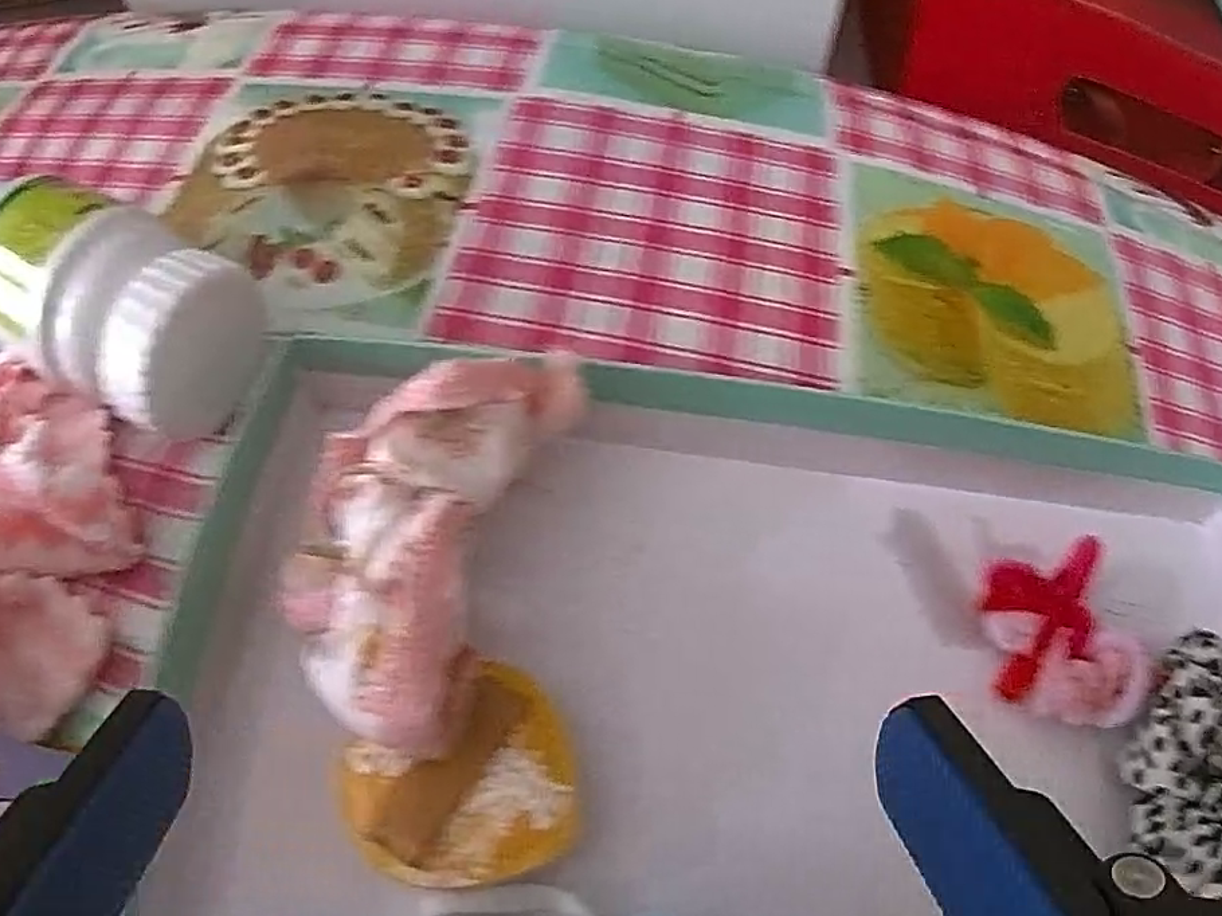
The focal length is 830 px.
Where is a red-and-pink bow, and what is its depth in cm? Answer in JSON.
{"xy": [1050, 625], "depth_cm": 17.1}
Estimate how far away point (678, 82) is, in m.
0.303
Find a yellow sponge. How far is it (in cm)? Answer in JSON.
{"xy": [477, 802], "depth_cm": 15.7}
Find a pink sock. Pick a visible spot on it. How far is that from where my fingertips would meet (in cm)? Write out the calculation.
Where the fingertips would meet: at (532, 684), depth: about 12.9 cm
Pink sock: at (412, 531), depth: about 16.2 cm
Forward = object depth - fingertip depth = 16.2 - 12.9 = 3.3 cm
Right of the fingertips: about -2.3 cm
Down from the fingertips: about -2.2 cm
Straight-line distance = sqrt(forward^2 + right^2 + down^2) = sqrt(3.3^2 + (-2.3)^2 + (-2.2)^2) = 4.6 cm
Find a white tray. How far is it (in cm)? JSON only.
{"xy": [231, 544], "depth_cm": 19.1}
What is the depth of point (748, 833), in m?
0.169
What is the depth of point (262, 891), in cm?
16.3
